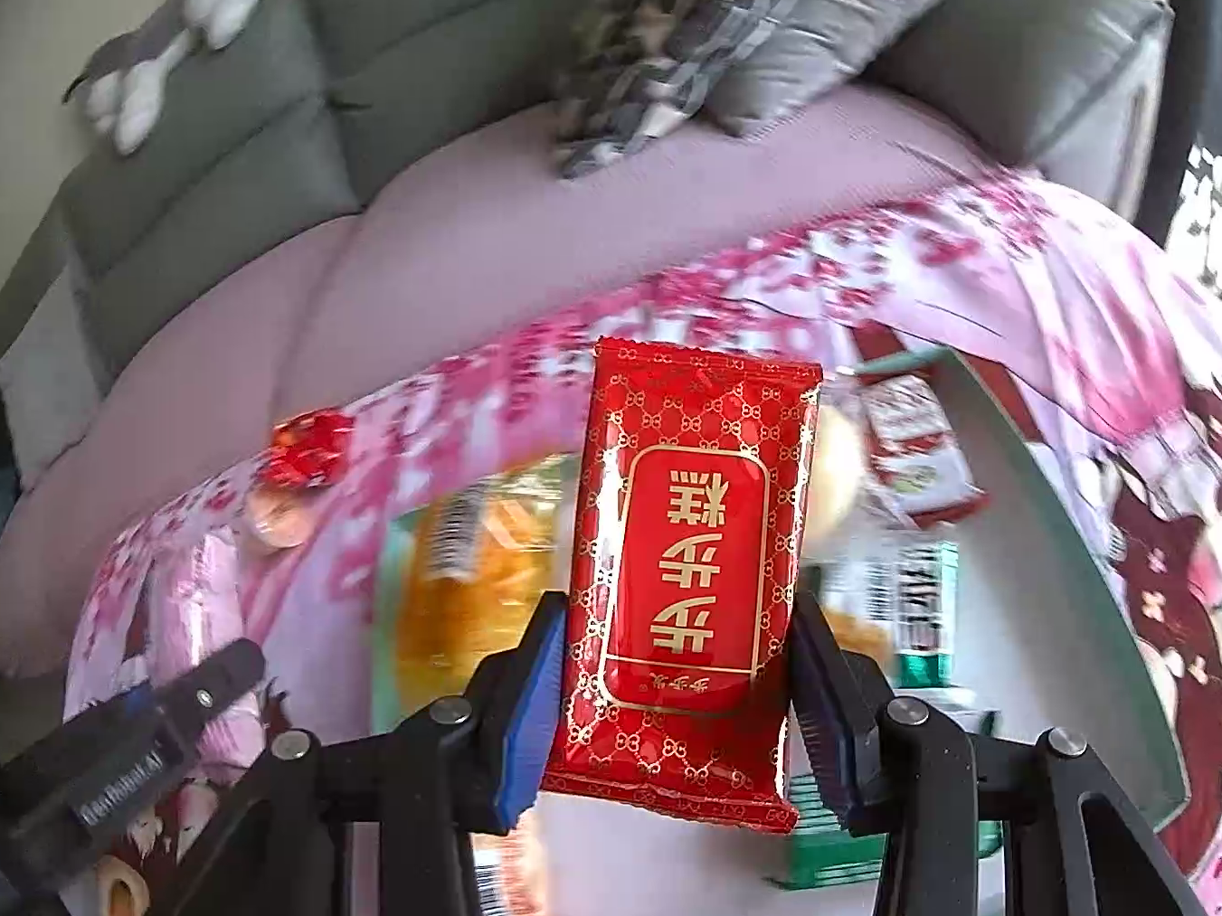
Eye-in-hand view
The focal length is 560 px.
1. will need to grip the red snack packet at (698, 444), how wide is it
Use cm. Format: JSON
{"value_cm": 4.4}
